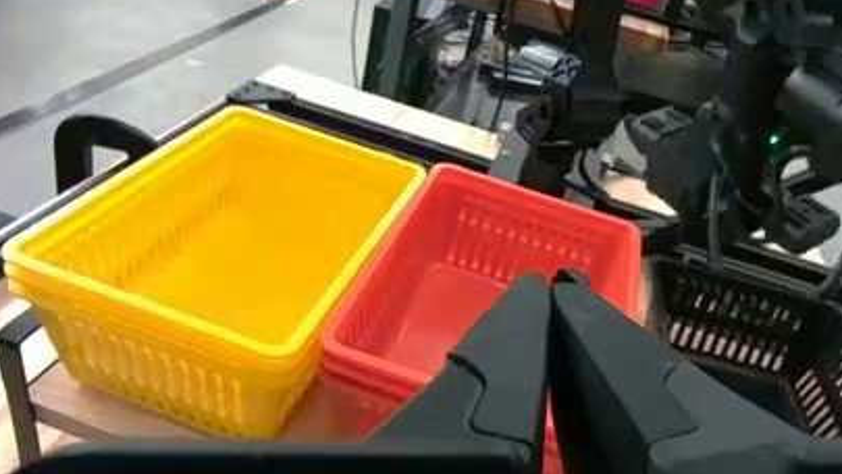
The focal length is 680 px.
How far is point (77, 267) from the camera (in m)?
0.258
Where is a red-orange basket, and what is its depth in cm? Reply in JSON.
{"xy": [479, 233], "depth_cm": 36.6}
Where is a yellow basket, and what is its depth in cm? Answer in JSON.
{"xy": [183, 275], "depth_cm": 31.9}
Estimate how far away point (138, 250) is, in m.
0.294
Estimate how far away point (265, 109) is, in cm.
80.6
